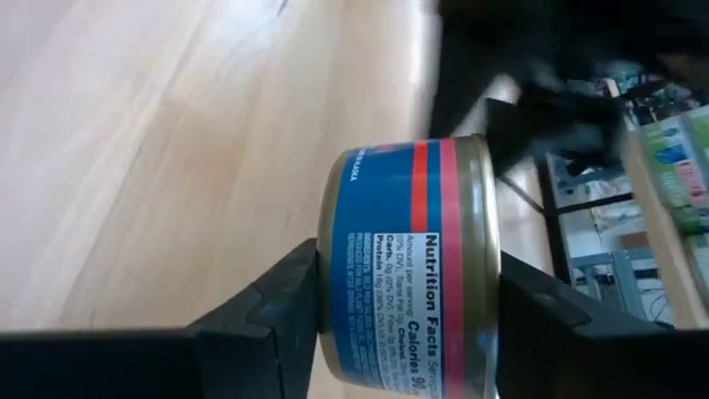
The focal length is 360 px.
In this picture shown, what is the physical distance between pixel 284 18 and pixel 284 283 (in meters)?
0.238

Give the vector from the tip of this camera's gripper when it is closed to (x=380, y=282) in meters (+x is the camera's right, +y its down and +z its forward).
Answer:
(-0.004, 0.001, -0.025)

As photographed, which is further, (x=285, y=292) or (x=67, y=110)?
(x=67, y=110)

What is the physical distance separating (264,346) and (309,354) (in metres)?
0.033

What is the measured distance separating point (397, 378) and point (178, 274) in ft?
0.370

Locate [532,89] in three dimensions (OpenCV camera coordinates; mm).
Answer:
(99, -61, 198)

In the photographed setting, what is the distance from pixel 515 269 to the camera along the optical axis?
0.081 metres

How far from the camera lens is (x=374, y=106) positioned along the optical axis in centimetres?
30.8

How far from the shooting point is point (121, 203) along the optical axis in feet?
0.499

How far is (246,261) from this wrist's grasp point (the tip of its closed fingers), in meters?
0.101

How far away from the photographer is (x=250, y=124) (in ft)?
0.692

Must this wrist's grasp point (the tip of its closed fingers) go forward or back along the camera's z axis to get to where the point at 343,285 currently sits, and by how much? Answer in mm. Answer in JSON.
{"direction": "back", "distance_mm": 21}

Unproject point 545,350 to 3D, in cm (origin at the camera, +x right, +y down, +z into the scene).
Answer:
(3.5, 2.7, 6.4)

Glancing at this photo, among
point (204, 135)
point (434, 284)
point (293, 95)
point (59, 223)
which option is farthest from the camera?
point (293, 95)

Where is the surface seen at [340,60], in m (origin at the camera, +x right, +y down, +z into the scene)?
(-0.010, -0.114, 0.292)

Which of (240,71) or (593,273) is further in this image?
(593,273)

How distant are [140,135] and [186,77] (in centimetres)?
4.5

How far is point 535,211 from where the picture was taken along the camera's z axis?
52.8cm

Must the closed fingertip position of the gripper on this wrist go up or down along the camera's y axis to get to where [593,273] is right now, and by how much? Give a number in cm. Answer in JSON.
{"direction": "down", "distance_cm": 55.8}

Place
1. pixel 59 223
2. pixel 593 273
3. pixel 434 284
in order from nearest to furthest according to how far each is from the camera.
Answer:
pixel 434 284
pixel 59 223
pixel 593 273

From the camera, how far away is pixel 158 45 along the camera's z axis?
18.4 cm

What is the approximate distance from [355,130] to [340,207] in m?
0.195

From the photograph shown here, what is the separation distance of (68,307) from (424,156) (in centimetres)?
13.8

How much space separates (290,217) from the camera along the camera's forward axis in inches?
8.36

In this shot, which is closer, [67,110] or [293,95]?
[67,110]

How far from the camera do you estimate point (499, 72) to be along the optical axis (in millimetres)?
161

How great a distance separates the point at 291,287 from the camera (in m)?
0.073
